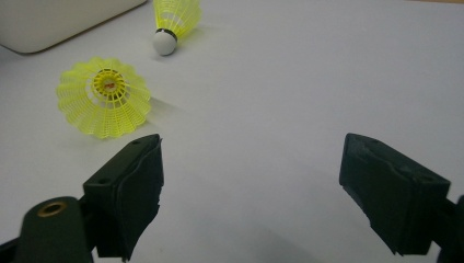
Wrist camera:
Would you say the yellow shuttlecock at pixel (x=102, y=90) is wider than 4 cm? yes
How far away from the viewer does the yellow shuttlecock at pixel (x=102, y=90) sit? 20.8 cm
